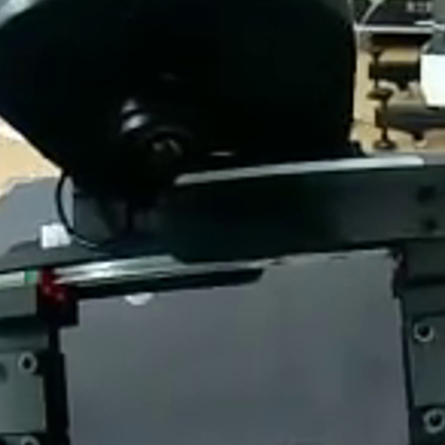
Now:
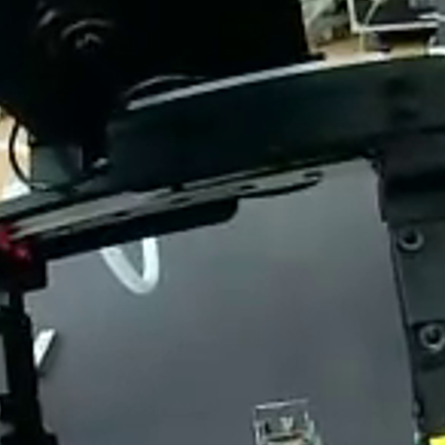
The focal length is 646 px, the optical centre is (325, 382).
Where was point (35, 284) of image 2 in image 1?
[67, 323]
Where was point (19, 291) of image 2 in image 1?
[56, 330]
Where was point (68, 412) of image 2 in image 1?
hidden
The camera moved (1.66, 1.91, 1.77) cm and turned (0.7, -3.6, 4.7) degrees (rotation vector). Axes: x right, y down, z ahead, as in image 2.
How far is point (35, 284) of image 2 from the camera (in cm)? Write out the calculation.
Same point in image 1: (67, 323)
Lens distortion: too large to triangulate
Depth by eye ≈ 15.6 cm
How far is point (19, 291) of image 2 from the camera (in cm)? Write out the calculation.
Same point in image 1: (56, 330)
Lens distortion: too large to triangulate
Depth by eye ≈ 14.8 cm
